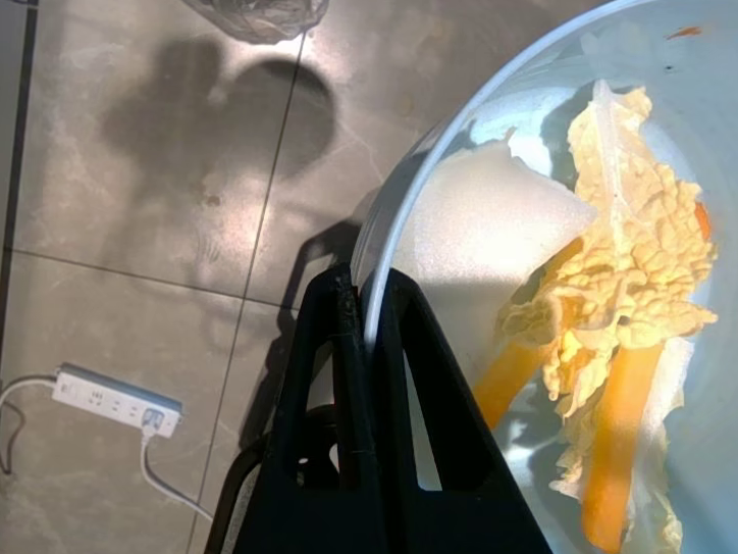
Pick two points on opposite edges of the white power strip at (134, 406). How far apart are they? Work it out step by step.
Real span: about 21.5 cm
Edges: (57, 379), (177, 422)
Span in the image = sqrt((177 - 57)^2 + (422 - 379)^2) = 127 px
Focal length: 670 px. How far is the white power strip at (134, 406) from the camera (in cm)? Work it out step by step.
Depth = focal length * real span / span in the image = 670 * 21.5 / 127 = 113.4 cm
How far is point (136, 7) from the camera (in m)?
0.94
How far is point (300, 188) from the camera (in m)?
1.05
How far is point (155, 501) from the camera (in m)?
1.25
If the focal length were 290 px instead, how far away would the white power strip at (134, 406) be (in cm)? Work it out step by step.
Depth = focal length * real span / span in the image = 290 * 21.5 / 127 = 49.1 cm
